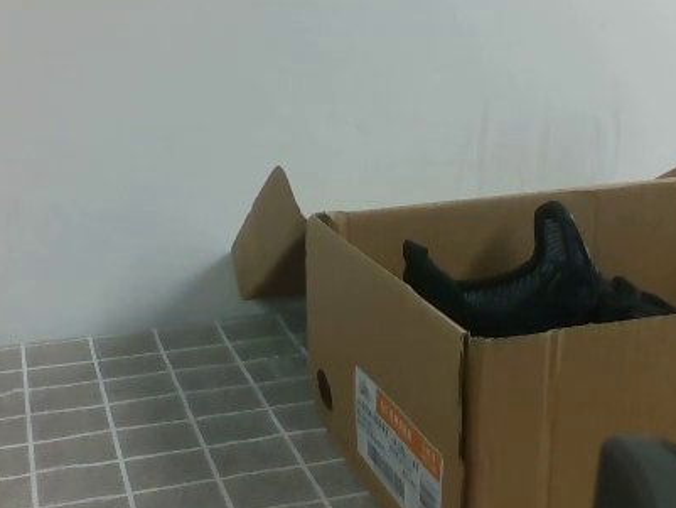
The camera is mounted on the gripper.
How far away does the box at (629,380) sit from the point where this was shot? The box at (629,380) appears at a camera distance of 425 mm.
does the spot at pixel (51,221) exceed 300 mm in distance from the camera Yes
how far away is the spot at pixel (599,254) from the camera in this shot The depth of the spot at pixel (599,254) is 639 mm.
Report the depth value at the spot at pixel (422,161). The distance between the lens and the spot at pixel (422,161) is 815 mm.
